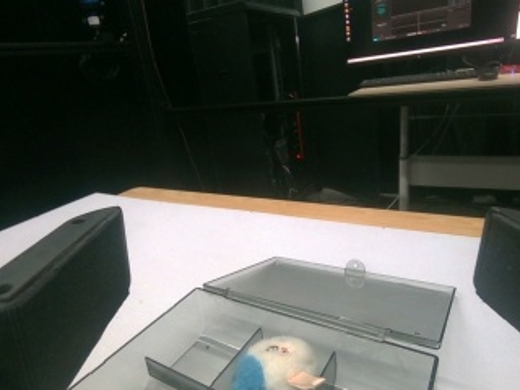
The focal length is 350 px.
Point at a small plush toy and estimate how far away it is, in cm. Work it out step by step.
Position in the image: (277, 366)
Opposite edges: (239, 363), (314, 363)
Size in the image = 314 - 239 = 75 px
Physical size: about 4.4 cm
Distance = focal length * physical size / size in the image = 350 * 4.4 / 75 = 20.5 cm
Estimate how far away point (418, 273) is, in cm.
34.2
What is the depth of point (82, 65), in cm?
112.5
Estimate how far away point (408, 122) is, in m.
1.608
